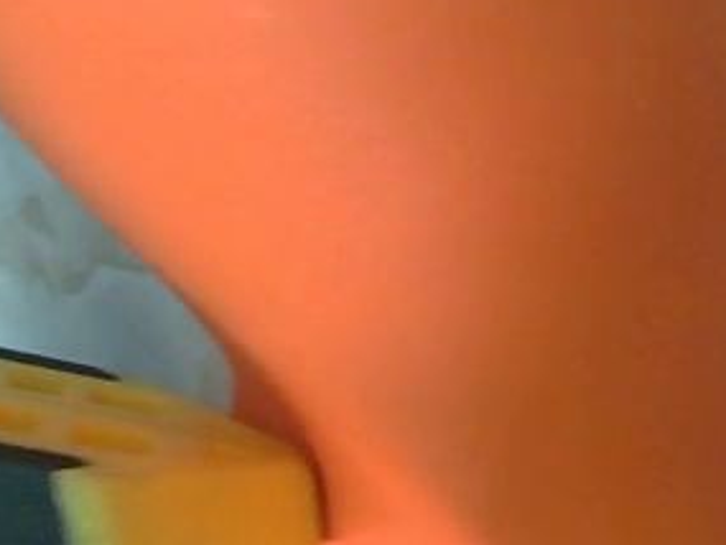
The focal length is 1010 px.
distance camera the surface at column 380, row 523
It's about 13.0cm away.

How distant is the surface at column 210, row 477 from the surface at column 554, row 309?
I'd say 4.4cm.

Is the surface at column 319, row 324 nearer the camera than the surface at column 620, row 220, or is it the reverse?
The surface at column 620, row 220 is closer to the camera.

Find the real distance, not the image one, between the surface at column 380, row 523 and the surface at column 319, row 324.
Estimated: 2.7cm.

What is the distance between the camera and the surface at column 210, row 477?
11.6cm or so.

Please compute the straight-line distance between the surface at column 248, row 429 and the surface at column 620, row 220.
Somewhere around 6.4cm.

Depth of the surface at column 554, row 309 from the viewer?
That's 10.6cm.

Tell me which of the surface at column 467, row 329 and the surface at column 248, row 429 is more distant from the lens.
The farther one is the surface at column 248, row 429.

